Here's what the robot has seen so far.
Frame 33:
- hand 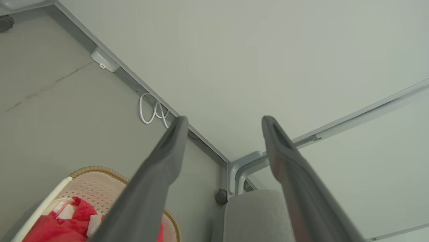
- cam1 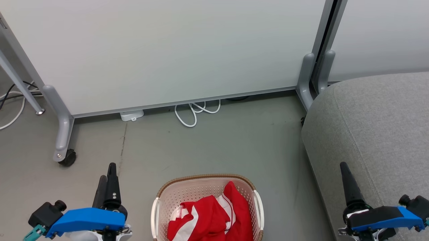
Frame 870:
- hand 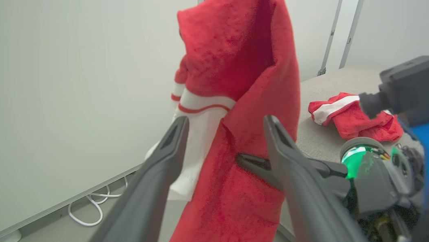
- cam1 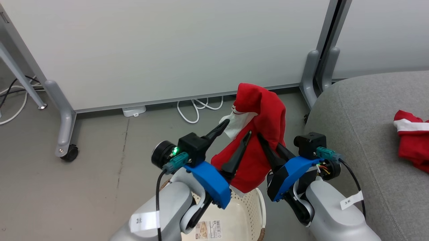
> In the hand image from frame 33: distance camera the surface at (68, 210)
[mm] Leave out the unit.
464
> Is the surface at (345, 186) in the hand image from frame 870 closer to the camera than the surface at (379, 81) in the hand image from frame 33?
Yep.
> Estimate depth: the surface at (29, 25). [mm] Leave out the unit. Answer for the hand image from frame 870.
435
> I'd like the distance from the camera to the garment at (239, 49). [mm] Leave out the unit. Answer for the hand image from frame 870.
103
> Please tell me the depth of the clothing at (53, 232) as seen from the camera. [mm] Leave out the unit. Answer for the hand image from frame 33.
371
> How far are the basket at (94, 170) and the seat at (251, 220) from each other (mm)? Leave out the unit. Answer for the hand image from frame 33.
472
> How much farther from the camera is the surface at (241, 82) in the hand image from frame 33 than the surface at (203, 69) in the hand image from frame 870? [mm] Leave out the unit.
617
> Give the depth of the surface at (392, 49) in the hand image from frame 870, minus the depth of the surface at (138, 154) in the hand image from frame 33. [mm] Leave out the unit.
342
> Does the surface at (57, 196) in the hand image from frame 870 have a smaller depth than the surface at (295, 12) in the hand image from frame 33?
Nope.
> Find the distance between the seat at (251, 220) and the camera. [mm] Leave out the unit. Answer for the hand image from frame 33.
635
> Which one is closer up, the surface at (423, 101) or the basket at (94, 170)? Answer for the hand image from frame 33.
basket at (94, 170)
